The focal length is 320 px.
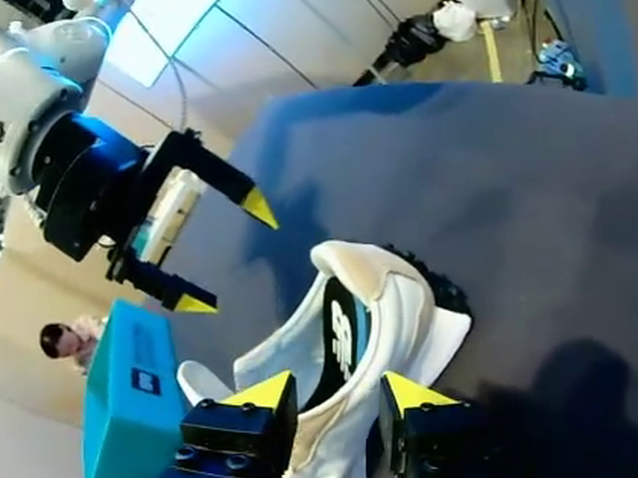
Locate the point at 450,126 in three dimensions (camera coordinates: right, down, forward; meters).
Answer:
(0.150, -0.132, 0.334)

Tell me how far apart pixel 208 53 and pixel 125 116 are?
68.8cm

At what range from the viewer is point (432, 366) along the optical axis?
8.07 inches

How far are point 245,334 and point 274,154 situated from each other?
0.399 meters

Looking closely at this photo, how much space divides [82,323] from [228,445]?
1982mm

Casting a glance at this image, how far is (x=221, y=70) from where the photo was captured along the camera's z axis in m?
1.836

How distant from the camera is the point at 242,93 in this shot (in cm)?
196.9

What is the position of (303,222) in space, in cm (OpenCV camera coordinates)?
(-2.3, -2.4, 45.7)

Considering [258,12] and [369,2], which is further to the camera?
[369,2]

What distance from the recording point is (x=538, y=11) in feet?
4.302

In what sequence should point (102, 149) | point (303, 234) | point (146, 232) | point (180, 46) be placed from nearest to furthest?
point (102, 149)
point (303, 234)
point (180, 46)
point (146, 232)

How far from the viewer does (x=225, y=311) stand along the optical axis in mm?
502

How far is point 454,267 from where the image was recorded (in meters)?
0.254

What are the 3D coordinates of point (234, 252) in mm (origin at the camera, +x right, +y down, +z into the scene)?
(-156, 24, 581)

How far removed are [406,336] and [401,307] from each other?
1.8 centimetres

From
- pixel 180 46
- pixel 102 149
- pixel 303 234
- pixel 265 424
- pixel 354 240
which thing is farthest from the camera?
pixel 180 46

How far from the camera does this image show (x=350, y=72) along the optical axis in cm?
212.9

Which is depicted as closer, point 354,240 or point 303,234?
point 354,240

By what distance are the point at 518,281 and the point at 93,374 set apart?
92.0 centimetres

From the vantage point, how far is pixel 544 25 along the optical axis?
1.233 metres

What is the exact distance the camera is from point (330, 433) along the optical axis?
6.42 inches

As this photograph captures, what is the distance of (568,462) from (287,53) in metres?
2.313

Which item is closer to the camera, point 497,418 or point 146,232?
point 497,418
